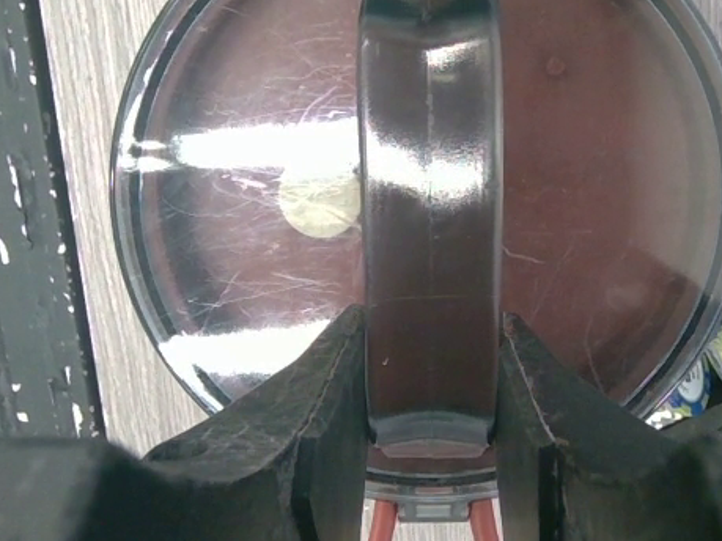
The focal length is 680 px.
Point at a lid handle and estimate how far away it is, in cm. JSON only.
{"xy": [431, 85], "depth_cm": 11.1}
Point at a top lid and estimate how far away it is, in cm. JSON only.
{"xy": [238, 137], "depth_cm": 15.0}
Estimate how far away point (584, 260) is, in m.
0.15
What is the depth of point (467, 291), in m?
0.12
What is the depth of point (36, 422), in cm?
35.3
